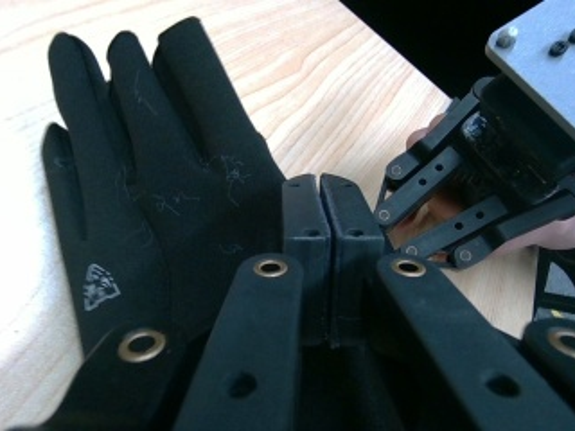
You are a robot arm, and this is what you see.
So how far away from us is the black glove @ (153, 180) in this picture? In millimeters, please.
181
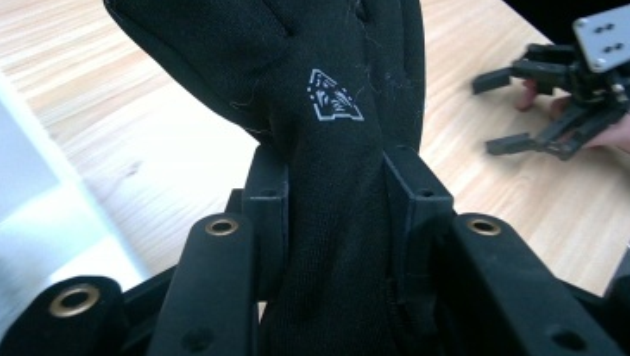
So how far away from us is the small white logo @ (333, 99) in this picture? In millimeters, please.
99
